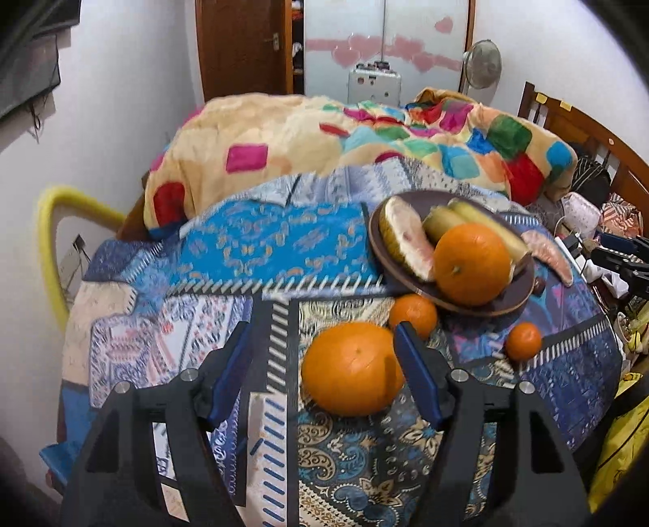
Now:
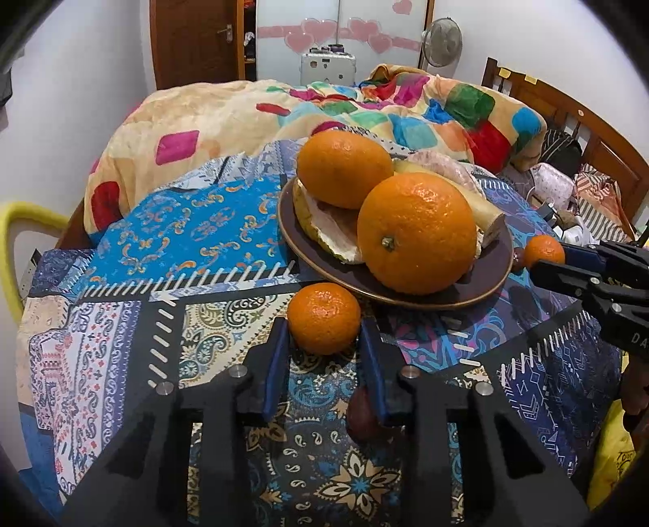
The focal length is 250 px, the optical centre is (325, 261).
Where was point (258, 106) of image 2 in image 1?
[320, 127]
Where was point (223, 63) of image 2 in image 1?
[270, 71]
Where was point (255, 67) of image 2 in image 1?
[303, 79]
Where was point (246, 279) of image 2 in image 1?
[347, 286]
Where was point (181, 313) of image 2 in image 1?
[295, 309]
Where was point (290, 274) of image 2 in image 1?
[381, 285]
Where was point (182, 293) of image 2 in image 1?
[294, 294]
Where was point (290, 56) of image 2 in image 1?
[338, 70]
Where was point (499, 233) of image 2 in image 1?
[526, 265]
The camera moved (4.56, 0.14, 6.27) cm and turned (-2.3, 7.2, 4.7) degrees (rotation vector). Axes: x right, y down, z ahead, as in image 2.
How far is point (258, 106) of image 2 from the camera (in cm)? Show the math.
Same point in image 1: (320, 127)
Lens distortion: too large to triangulate
Depth ≈ 47.0 cm
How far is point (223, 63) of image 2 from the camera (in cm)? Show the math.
Same point in image 1: (270, 71)
Lens distortion: too large to triangulate
Depth ≈ 164.7 cm
